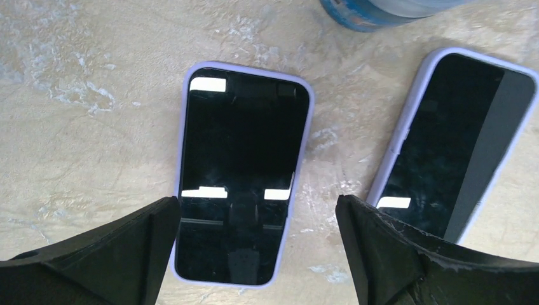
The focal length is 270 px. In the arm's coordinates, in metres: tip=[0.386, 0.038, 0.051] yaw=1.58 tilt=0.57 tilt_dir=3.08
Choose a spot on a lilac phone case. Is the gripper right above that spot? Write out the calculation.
Lilac phone case: pixel (216, 65)
Spot straight below the gripper: (259, 183)
Offset right in the image ≈ -0.023 m
Offset up in the image ≈ 0.071 m
Image right, in the arm's axes = (cos(yaw), sin(yaw)) = (cos(1.58), sin(1.58)) = (-0.009, 1.000)
Image up, in the arm's axes = (-sin(yaw), cos(yaw)) = (-1.000, -0.009)
Move = offset right × image right + offset up × image up = -0.023 × (-0.009, 1.000) + 0.071 × (-1.000, -0.009) = (-0.071, -0.024) m
New position = tip + move = (0.386, 0.038) + (-0.071, -0.024) = (0.315, 0.014) m
Distance to move = √((-0.071)² + (-0.024)²) = 0.075 m
Lined up (within 0.02 m)? 0.075 ≥ 0.02, so no
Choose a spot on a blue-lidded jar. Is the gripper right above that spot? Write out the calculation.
Blue-lidded jar: pixel (361, 15)
Spot straight below the gripper: (259, 183)
Offset right in the image ≈ 0.049 m
Offset up in the image ≈ 0.093 m
Image right, in the arm's axes = (cos(yaw), sin(yaw)) = (cos(1.58), sin(1.58)) = (-0.009, 1.000)
Image up, in the arm's axes = (-sin(yaw), cos(yaw)) = (-1.000, -0.009)
Move = offset right × image right + offset up × image up = 0.049 × (-0.009, 1.000) + 0.093 × (-1.000, -0.009) = (-0.093, 0.048) m
New position = tip + move = (0.386, 0.038) + (-0.093, 0.048) = (0.293, 0.086) m
Distance to move = √((-0.093)² + 0.048²) = 0.105 m
Lined up (within 0.02 m)? 0.105 ≥ 0.02, so no
